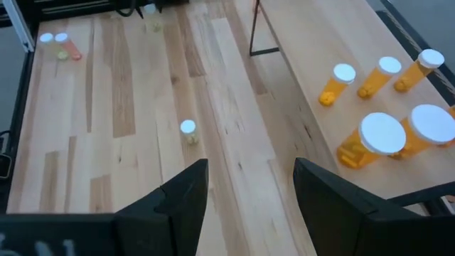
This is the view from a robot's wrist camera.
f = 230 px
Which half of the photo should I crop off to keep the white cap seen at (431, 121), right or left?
left
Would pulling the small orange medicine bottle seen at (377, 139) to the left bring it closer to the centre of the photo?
yes
